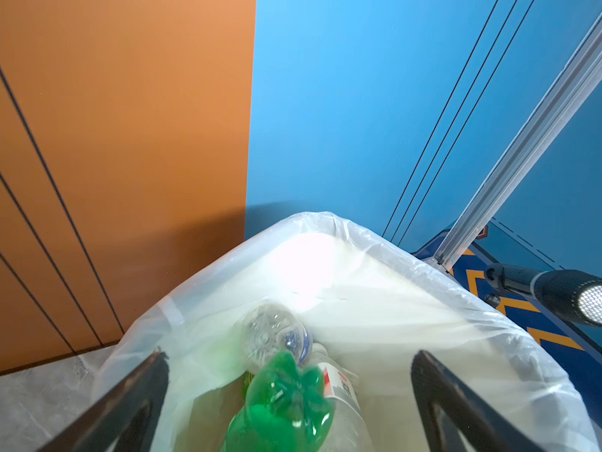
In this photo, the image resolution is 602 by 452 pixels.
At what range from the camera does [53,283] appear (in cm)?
31.4

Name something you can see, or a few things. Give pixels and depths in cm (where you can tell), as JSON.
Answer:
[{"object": "green bottle", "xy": [281, 403]}, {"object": "clear bottle", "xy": [270, 336]}, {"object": "white-labelled bottle", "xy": [341, 391], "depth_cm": 25.7}]

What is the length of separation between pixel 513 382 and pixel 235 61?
34.5cm

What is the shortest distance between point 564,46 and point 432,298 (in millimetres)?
505

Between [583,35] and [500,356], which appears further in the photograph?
[583,35]

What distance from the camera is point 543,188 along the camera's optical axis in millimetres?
550

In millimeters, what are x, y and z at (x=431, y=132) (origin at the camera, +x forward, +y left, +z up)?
(434, -218, 148)

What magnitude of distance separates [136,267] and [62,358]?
204 millimetres

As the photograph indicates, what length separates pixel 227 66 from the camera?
250mm

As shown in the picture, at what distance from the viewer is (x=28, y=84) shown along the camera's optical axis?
197mm

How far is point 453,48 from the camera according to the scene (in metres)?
0.348

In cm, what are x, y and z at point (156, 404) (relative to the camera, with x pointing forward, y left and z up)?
(8.7, 5.0, -5.7)

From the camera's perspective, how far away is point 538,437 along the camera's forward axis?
0.532 feet

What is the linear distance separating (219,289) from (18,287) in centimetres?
29.9

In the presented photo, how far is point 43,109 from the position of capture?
0.210 m

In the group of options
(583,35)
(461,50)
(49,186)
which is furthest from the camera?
(583,35)

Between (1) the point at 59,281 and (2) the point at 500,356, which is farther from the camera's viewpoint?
(1) the point at 59,281

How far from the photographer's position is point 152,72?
228 millimetres
